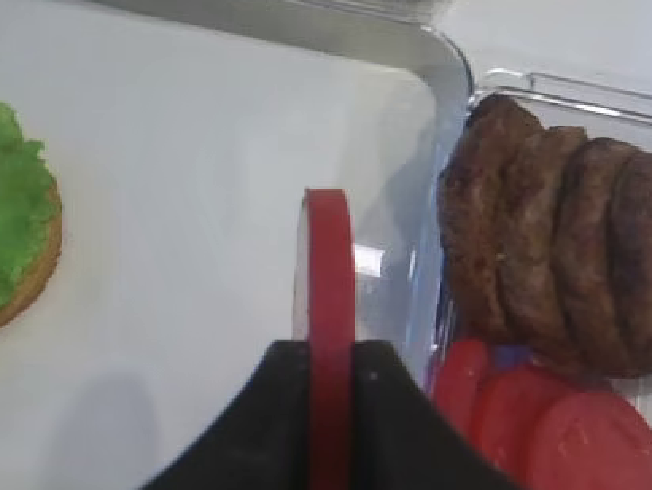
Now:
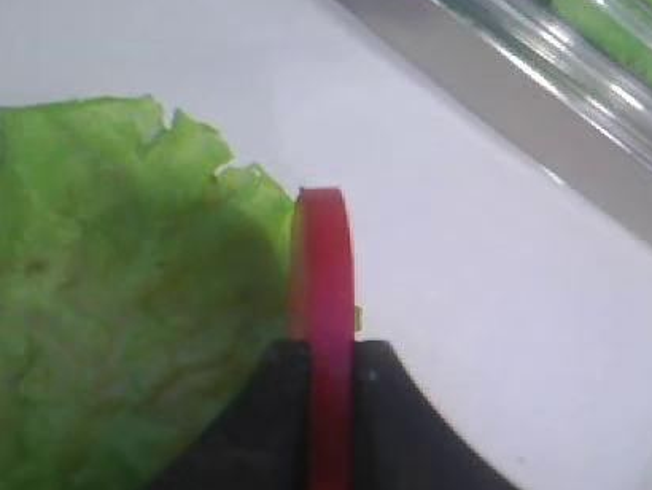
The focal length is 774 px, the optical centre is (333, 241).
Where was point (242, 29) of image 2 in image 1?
out of view
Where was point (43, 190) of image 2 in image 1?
out of view
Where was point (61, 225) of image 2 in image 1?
out of view
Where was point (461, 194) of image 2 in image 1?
[131, 62]
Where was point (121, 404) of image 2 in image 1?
out of view
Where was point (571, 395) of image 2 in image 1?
[257, 161]
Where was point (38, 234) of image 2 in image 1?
out of view
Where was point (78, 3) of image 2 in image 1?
out of view
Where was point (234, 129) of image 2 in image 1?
out of view
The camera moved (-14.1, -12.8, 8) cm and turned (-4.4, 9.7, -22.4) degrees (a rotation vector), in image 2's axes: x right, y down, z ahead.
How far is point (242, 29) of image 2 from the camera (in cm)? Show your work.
In image 1: out of view, so can't triangulate
Depth ≈ 22.0 cm
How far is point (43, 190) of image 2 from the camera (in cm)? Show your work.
In image 1: out of view, so can't triangulate
Depth ≈ 17.9 cm
